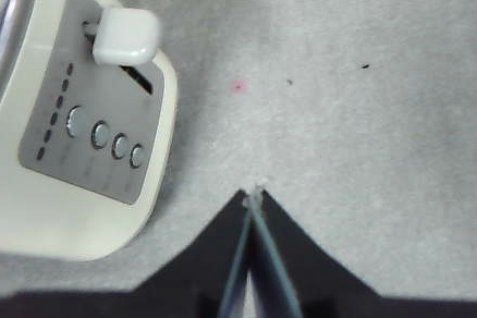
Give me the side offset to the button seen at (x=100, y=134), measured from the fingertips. 7.8cm left.
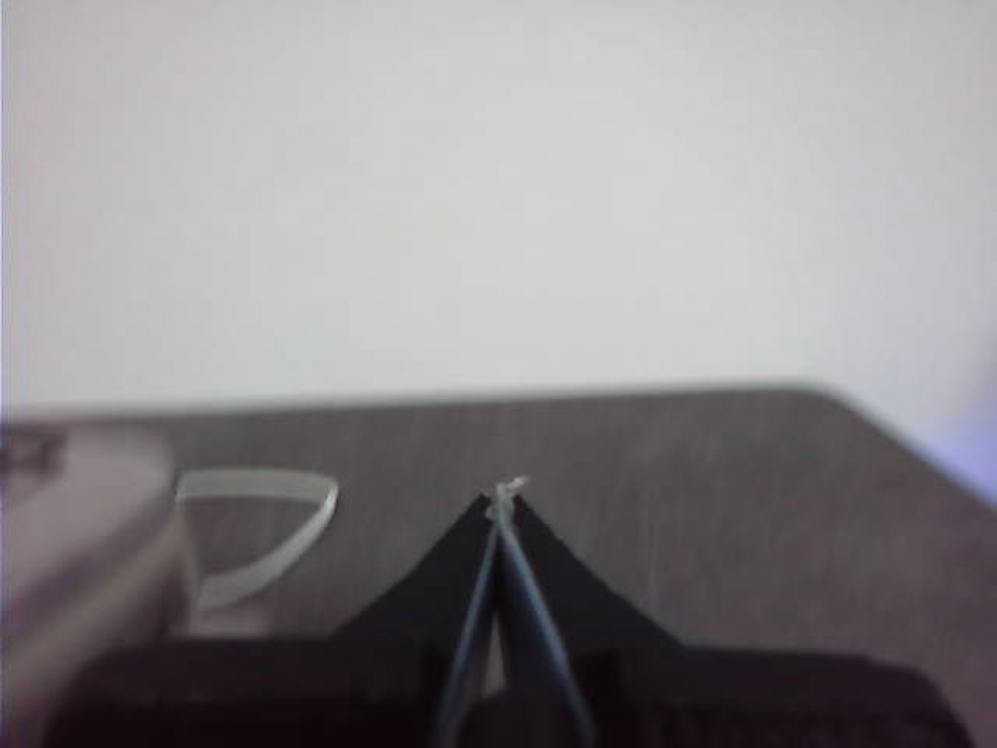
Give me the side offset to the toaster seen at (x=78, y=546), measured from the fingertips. 12.5cm left.
